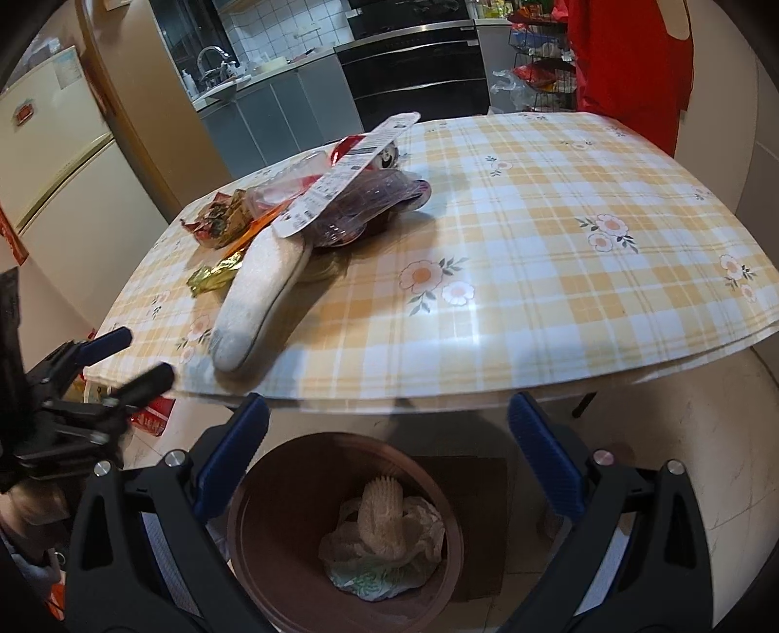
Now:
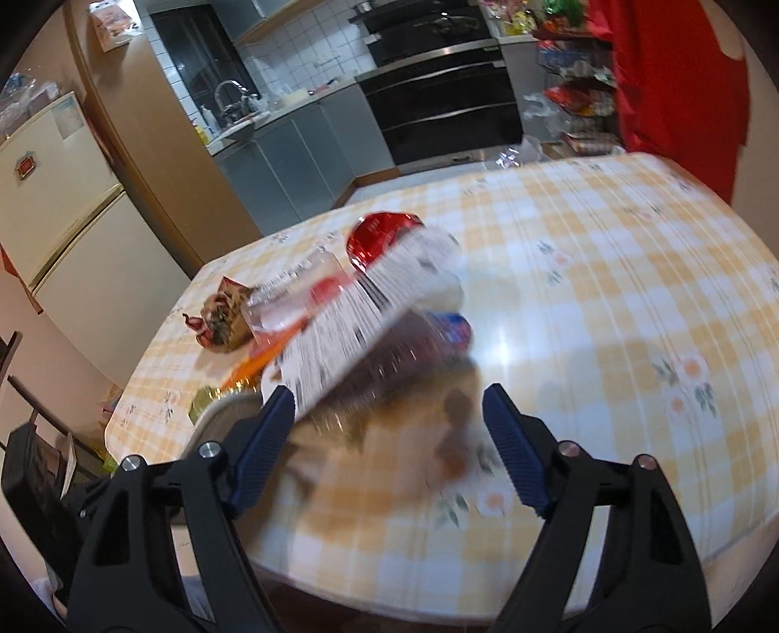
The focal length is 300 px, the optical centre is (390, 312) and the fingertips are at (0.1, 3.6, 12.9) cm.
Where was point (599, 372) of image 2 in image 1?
[532, 220]
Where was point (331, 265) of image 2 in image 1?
[324, 159]
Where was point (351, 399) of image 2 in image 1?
[342, 223]
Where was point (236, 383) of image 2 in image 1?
[234, 254]
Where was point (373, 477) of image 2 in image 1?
[356, 291]
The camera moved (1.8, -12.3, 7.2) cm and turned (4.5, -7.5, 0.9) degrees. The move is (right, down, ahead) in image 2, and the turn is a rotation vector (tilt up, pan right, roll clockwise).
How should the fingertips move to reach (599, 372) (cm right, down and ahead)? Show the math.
Same point in image 1: (532, 220)
Lens distortion: too large to triangulate
Depth by eye: about 18.7 cm
Right of the camera: about 16.2 cm
Down from the camera: about 4.7 cm
Offset = (right, down, depth) - fingertips = (16.2, 4.7, 18.7) - (0.1, 3.6, 12.9) = (16.1, 1.1, 5.8) cm
Is that point where the fingertips would close? no
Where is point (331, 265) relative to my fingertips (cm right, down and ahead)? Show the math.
Same point in image 1: (324, 159)
Lens distortion: too large to triangulate
Depth by eye: about 32.3 cm
Right of the camera: about -6.5 cm
Down from the camera: about -5.1 cm
Offset = (right, down, depth) - fingertips = (-6.5, -5.1, 32.3) - (0.1, 3.6, 12.9) = (-6.6, -8.7, 19.4) cm
Is that point where the fingertips would close? no
